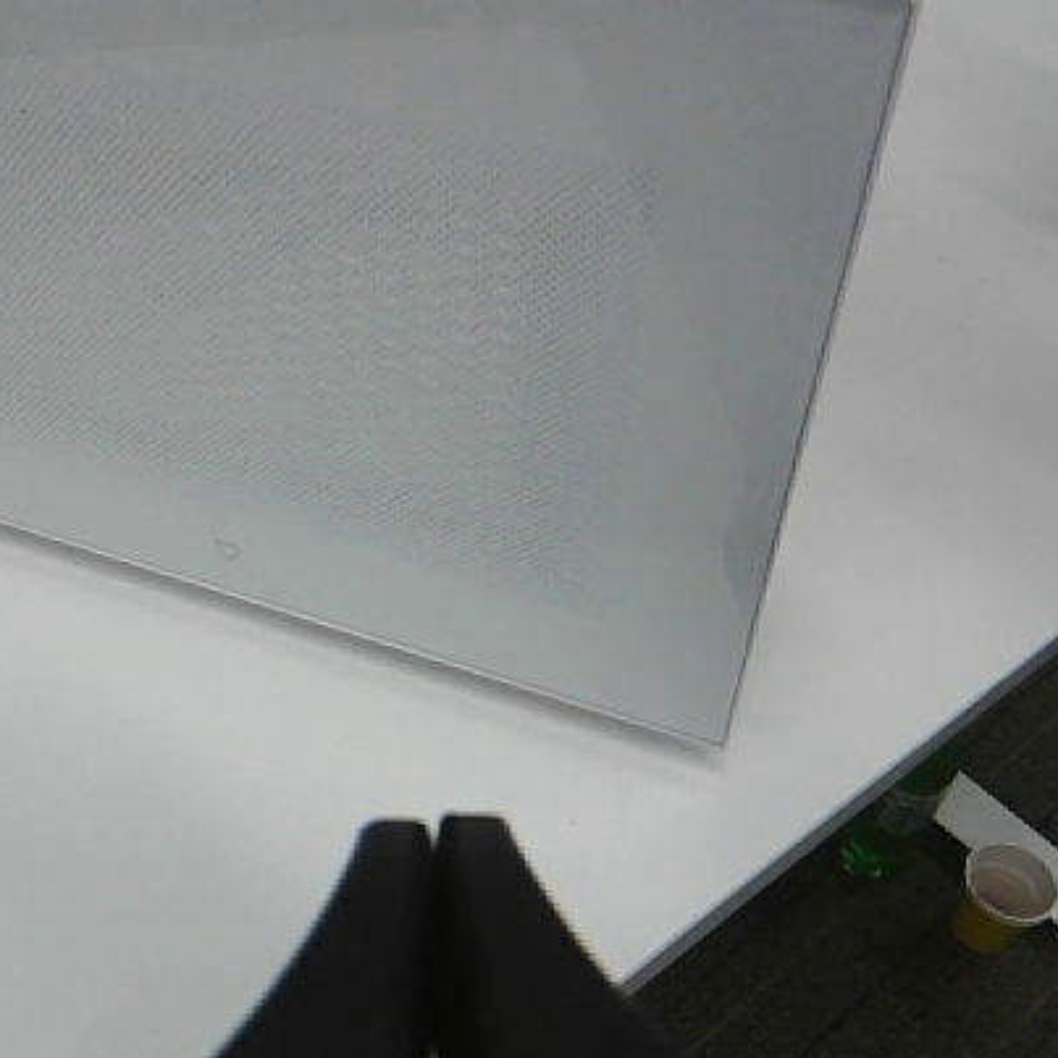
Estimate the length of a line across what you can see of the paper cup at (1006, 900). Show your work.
True span ≈ 9.3 cm
Opposite edges: (994, 950), (1020, 848)
Span in pixels = √((1020 − 994)² + (950 − 848)²) = 105 px
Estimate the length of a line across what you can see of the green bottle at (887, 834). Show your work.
True span ≈ 14.4 cm
Opposite edges: (849, 873), (957, 765)
Span in pixels = √((957 − 849)² + (873 − 765)²) = 153 px
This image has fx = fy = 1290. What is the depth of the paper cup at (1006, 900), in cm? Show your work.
Depth = focal length × true span / span in pixels = 1290 × 9.3 / 105 = 114.3 cm
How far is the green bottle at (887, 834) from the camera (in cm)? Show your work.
Depth = focal length × true span / span in pixels = 1290 × 14.4 / 153 = 121.4 cm
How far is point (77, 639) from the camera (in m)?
0.46
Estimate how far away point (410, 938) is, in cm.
9.3
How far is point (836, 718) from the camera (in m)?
0.43
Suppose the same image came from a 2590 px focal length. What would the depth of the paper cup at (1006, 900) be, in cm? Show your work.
Depth = focal length × true span / span in pixels = 2590 × 9.3 / 105 = 229.4 cm
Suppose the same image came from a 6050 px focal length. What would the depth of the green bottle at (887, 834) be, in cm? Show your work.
Depth = focal length × true span / span in pixels = 6050 × 14.4 / 153 = 569.4 cm
